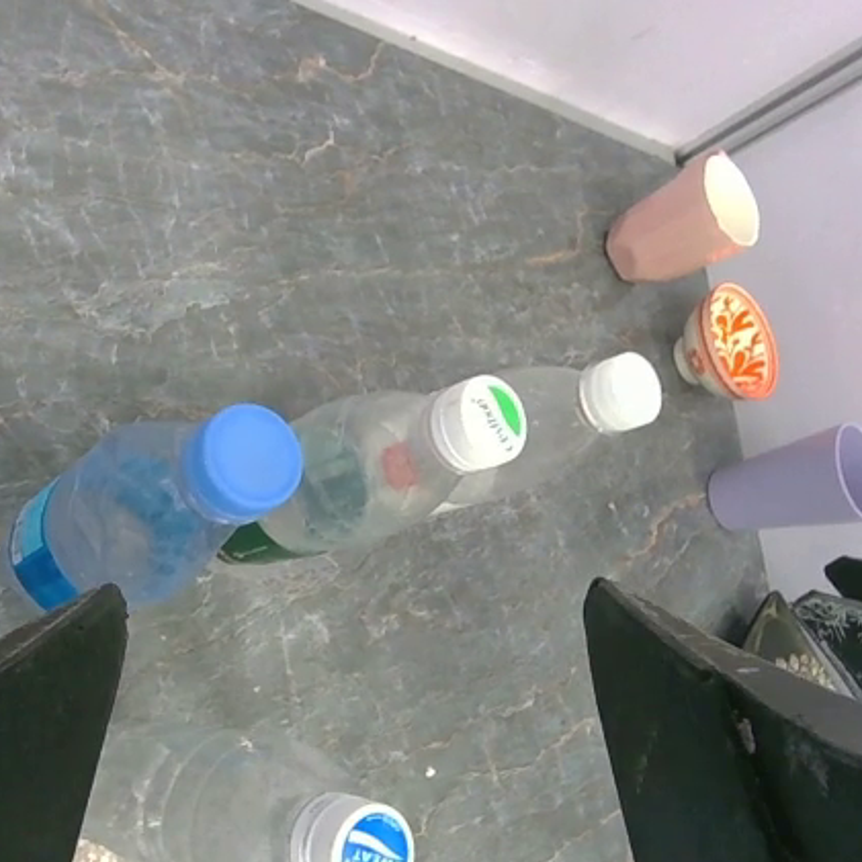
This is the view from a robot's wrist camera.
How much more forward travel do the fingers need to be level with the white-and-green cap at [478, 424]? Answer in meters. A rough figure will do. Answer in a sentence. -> In the pointing direction, the distance still to close between the jaws and the white-and-green cap at [478, 424] is 0.11 meters.
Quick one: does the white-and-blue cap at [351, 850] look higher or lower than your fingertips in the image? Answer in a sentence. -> In the image, the white-and-blue cap at [351, 850] appears lower than the fingertips.
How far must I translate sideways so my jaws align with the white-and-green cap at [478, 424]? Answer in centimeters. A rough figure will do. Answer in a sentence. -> The lateral shift required before the jaws line up with the white-and-green cap at [478, 424] is 4 centimeters to the right.
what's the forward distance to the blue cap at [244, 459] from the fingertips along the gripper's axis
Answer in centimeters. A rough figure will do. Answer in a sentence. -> Moving straight along its axis, the tool tip reaches the level of the blue cap at [244, 459] after 7 centimeters.
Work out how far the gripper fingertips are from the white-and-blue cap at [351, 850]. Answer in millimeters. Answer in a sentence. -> Measured from the fingertips, the white-and-blue cap at [351, 850] is 116 millimeters away.
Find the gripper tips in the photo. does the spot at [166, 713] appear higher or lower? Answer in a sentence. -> In the photo, the spot at [166, 713] appears lower than the gripper tips.
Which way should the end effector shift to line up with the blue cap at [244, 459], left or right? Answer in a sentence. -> In the photo, the blue cap at [244, 459] is found to the left of the gripper.
